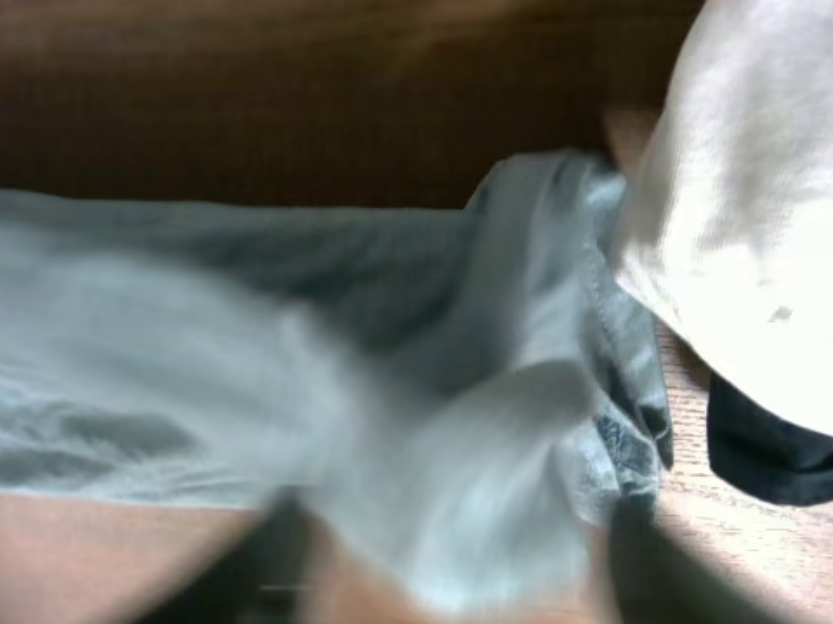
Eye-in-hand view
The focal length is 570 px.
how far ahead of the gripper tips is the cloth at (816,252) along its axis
1.2 centimetres

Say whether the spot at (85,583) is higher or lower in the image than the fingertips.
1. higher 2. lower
2.

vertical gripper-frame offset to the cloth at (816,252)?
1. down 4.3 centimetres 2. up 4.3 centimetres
2.

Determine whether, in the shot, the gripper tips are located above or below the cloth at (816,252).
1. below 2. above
1.

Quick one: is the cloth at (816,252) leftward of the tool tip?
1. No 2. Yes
1.

